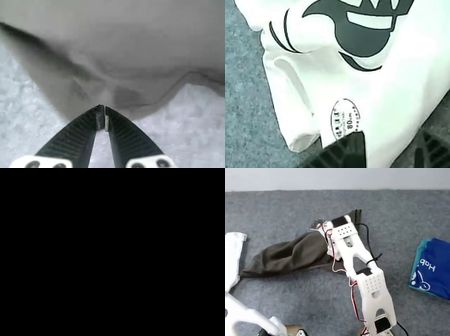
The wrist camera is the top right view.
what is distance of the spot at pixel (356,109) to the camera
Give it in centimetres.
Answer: 24.8 centimetres
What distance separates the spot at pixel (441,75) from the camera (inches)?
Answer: 8.7 inches
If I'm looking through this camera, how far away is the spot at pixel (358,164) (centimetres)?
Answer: 12.2 centimetres
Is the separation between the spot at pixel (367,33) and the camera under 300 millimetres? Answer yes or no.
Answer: Yes
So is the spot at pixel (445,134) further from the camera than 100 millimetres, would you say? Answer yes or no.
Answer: Yes
